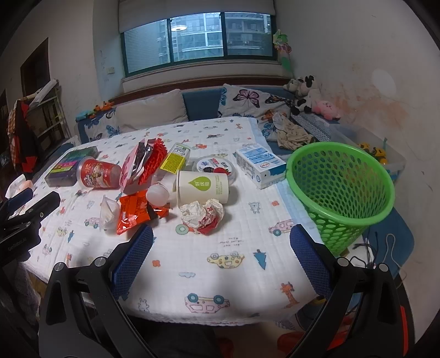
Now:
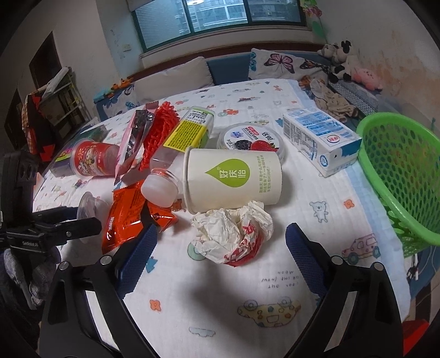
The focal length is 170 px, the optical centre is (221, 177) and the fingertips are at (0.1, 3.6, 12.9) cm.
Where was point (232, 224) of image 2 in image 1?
[202, 207]
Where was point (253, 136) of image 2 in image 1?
[215, 164]
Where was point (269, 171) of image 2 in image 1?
[221, 183]
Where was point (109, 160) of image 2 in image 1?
[113, 175]
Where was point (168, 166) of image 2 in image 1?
[160, 181]
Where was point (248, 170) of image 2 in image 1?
[210, 182]
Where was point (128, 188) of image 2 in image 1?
[131, 195]
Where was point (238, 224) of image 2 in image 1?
[205, 207]
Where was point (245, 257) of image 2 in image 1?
[210, 226]
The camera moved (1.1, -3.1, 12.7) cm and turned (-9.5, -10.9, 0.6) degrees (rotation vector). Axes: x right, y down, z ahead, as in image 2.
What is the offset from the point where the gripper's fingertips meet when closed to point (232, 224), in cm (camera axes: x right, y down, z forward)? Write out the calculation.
Same point in image 1: (202, 207)
Lens distortion: small
With the camera's turn undone = (202, 207) rotated by (9.5, 10.9, -0.6) degrees = (235, 178)
Disparity in y = 178 − 224 = -46 px
Pixels from centre = 178 − 177 = 1 px
Depth = (focal length × move down − pixels from centre × move ahead) / disparity = (170 × (-3.1) − 1 × 12.7) / (-46) = (-527 − 12.7) / (-46) = -539.7 / (-46) = 11.7 cm
Right of the camera = (x − centre x) × depth / focal length = (232 − 221) × 11.7 / 170 = 0.8 cm
Down from the camera = (y − centre y) × depth / focal length = (224 − 177) × 11.7 / 170 = 3.2 cm
From the fingertips = (right, down, depth) − fingertips = (0.8, 3.2, 11.7) − (0.1, 3.6, 12.9) = (0.7, -0.4, -1.2) cm
If I closed now, would that point be between the fingertips? yes
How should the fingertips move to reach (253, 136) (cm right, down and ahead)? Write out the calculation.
Same point in image 1: (215, 164)
Lens distortion: small
With the camera's turn undone = (215, 164) rotated by (9.5, 10.9, -0.6) degrees = (248, 134)
Disparity in x = 248 − 253 = -5 px, too small to triangulate
Depth ≈ 22.2 cm
Right of the camera ≈ 4.3 cm
Down from the camera ≈ -5.6 cm
From the fingertips = (right, down, depth) − fingertips = (4.3, -5.6, 22.2) − (0.1, 3.6, 12.9) = (4.2, -9.2, 9.3) cm
If I closed now, would that point be between the fingertips? no
